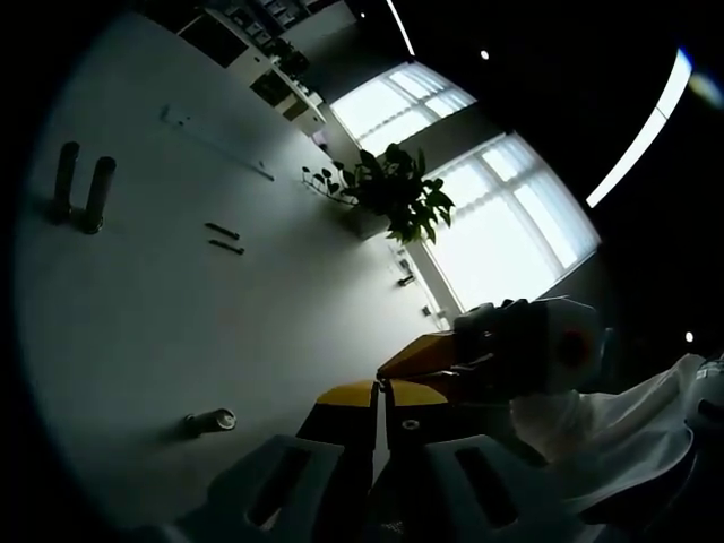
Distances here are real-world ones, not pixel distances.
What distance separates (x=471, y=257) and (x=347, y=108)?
311.4 centimetres

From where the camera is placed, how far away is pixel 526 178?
7.186 feet

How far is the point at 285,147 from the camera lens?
0.645 metres

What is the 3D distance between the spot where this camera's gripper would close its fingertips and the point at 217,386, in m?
0.150

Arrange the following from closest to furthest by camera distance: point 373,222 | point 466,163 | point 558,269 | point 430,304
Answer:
point 373,222, point 430,304, point 558,269, point 466,163

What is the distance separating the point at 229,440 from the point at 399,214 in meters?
0.743

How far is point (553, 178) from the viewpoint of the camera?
80.55 inches

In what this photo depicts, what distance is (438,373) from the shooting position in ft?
0.439

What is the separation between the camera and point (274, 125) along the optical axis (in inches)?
26.21

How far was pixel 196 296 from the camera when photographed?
18.2 cm

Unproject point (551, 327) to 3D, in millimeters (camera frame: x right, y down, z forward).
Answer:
(129, 38, 140)

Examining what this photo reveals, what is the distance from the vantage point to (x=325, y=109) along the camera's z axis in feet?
10.956

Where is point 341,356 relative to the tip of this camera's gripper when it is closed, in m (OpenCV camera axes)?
(-0.059, 0.067, 0.239)

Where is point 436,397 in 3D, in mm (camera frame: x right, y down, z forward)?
(25, 51, 90)

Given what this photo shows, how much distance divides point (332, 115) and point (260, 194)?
382.8 centimetres

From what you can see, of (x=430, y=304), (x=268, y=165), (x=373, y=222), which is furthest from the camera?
(x=430, y=304)

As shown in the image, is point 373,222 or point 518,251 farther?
point 518,251

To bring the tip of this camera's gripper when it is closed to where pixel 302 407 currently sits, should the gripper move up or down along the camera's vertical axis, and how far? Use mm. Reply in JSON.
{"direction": "down", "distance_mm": 87}

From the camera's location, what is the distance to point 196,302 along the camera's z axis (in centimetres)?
17.9

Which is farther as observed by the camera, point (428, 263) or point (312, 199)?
point (428, 263)

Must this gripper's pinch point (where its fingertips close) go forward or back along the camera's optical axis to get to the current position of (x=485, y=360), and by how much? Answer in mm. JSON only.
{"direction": "forward", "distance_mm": 31}

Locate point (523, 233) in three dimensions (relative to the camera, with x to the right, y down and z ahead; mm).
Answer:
(1551, -451, 2177)

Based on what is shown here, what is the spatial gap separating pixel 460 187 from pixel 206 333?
9.039 feet

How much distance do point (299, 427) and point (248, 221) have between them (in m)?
0.289

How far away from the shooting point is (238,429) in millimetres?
146

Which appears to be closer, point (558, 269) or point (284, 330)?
point (284, 330)

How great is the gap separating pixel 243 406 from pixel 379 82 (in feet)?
14.956
